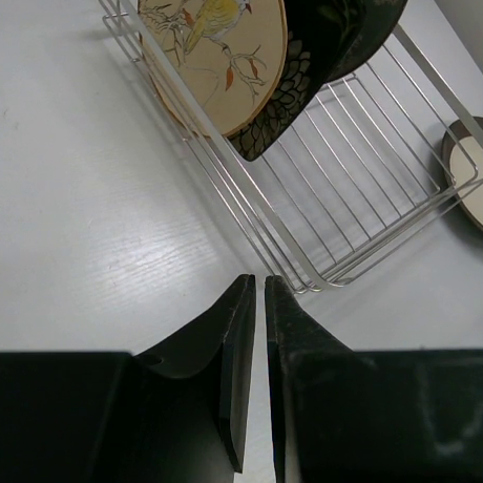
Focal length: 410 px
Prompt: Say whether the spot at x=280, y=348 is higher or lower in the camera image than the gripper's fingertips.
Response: The spot at x=280, y=348 is lower in the camera image.

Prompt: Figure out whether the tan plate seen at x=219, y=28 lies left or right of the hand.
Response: Left, as far as I can tell.

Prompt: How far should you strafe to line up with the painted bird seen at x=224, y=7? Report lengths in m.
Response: 0.038 metres left, more or less.

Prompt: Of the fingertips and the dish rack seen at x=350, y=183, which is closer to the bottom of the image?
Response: The fingertips are closer to the bottom edge than the dish rack seen at x=350, y=183.

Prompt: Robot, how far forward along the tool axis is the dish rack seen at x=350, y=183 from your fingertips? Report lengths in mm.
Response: About 296 millimetres along the axis.

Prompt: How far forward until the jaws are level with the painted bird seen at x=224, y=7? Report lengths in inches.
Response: About 11.9 inches along the axis.

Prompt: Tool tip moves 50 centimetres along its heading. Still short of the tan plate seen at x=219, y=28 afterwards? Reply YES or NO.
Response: NO

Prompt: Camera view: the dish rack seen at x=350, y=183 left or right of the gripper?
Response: I'd say right.

